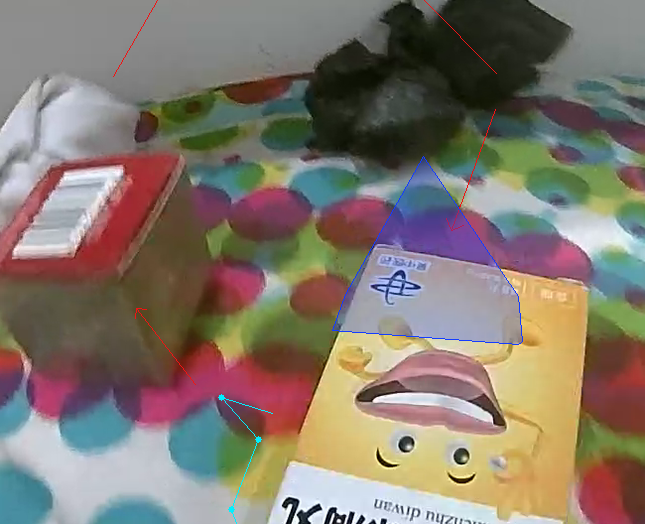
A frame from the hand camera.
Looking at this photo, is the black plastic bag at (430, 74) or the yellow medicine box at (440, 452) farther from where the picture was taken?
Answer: the black plastic bag
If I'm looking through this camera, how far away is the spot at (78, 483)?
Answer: 138 mm
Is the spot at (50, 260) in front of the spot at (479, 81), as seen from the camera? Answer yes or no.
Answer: yes
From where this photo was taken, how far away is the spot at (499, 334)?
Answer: 117 mm
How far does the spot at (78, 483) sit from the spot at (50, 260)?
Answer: 55 mm
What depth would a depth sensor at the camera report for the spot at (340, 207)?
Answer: 206 mm
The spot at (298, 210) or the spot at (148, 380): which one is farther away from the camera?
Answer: the spot at (298, 210)
